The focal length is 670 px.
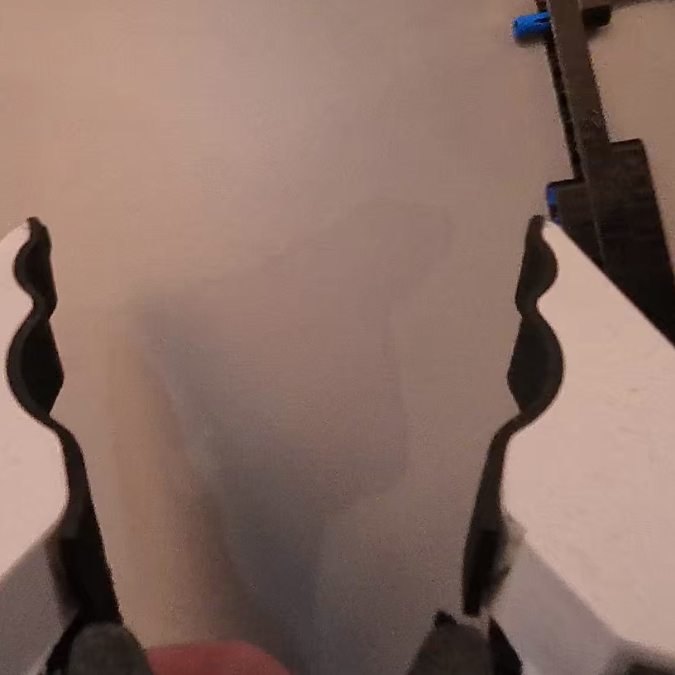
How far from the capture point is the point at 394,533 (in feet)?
0.561

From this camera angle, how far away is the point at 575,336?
0.324 feet

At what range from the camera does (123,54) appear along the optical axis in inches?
7.25

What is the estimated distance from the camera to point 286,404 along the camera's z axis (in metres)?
0.174

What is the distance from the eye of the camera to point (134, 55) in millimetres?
184

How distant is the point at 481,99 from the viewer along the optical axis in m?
0.180
